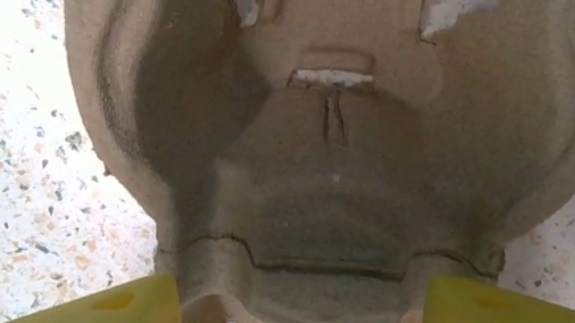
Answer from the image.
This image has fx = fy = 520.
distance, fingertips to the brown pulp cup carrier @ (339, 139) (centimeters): 3.5
